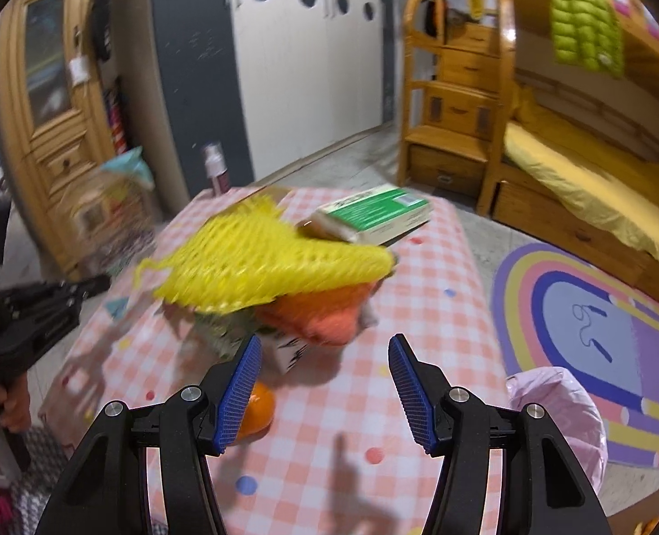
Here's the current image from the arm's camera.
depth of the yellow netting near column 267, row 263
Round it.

15 centimeters

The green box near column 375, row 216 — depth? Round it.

31 centimeters

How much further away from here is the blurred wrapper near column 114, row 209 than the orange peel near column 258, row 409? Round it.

3 centimeters

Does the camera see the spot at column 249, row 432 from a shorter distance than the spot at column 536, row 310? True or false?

true

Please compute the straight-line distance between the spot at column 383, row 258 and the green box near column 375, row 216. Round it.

13 centimeters

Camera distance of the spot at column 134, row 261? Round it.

22 centimeters

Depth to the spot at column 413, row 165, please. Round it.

134 centimeters

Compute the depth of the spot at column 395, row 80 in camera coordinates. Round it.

214 centimeters

